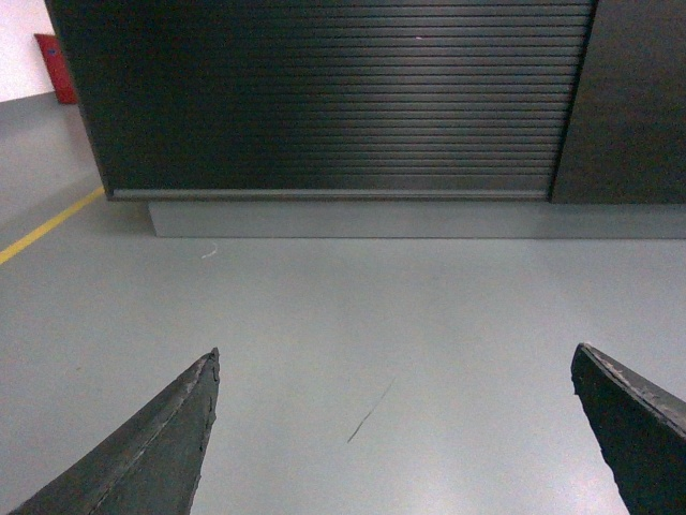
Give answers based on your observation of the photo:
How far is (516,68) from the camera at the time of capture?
1.14 m

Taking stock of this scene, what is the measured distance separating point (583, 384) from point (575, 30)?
1291 mm

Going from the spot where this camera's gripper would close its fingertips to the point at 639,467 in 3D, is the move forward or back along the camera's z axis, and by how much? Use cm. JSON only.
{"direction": "back", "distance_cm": 2.3}

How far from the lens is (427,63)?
1.14m

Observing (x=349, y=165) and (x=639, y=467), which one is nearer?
(x=639, y=467)

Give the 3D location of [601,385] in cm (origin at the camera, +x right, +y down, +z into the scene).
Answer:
(5.0, 2.4, 8.6)

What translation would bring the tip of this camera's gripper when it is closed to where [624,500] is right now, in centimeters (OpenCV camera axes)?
(4.4, 2.3, -1.7)

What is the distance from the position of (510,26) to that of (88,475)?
129.5 cm

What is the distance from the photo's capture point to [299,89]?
45.75 inches

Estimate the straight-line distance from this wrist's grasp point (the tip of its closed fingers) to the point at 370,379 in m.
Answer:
0.81

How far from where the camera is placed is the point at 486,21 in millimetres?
1092

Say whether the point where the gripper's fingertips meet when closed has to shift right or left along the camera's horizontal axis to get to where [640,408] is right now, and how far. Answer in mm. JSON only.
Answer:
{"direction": "right", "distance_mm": 42}

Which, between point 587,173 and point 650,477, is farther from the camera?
point 587,173

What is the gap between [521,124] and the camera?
120.3 cm

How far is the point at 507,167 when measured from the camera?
1255 millimetres

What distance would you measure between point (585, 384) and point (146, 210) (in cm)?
168.8

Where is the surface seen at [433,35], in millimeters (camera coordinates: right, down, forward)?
(210, -595, 1108)

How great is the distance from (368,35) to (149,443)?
1.21m

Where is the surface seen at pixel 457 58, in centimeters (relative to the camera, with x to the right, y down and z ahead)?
(27.6, -54.7, 112.9)

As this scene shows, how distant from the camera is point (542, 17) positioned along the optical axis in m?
1.08

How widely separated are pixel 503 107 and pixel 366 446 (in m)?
0.95

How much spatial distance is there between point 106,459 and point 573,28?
134.9 centimetres

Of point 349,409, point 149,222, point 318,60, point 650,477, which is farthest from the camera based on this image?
point 149,222

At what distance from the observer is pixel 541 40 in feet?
3.65

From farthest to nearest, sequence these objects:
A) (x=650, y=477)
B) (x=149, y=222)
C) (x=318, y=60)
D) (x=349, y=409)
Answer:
(x=149, y=222), (x=318, y=60), (x=349, y=409), (x=650, y=477)

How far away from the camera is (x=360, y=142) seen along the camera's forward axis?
121.9 cm

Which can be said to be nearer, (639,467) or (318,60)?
(639,467)
